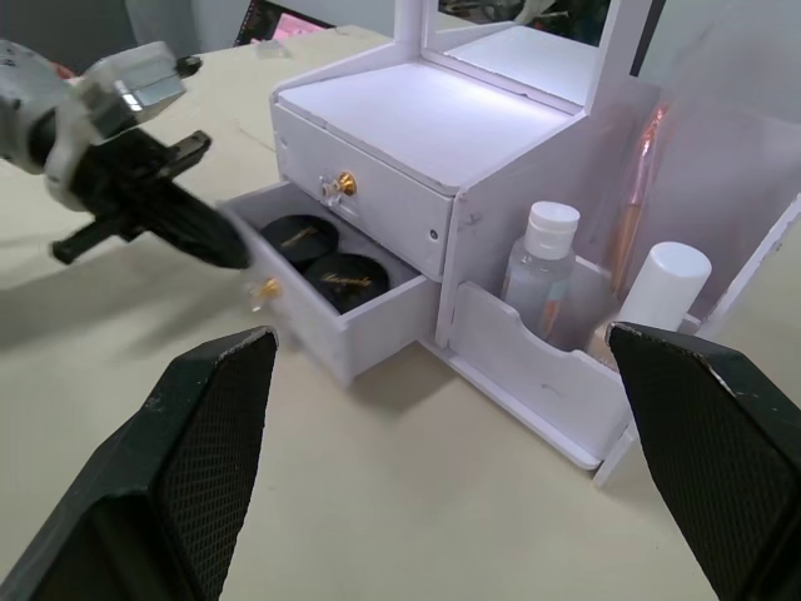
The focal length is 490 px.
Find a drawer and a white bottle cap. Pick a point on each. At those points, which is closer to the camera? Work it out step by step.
Drawer: pixel (354, 341), depth ≈ 26.0 cm
White bottle cap: pixel (552, 219), depth ≈ 21.9 cm
Depths: 21.9 < 26.0
Closer: white bottle cap
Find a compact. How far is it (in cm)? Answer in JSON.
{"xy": [304, 238], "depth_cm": 31.5}
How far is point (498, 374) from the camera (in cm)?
27.3
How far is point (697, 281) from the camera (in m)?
0.191
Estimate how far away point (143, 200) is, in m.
0.284
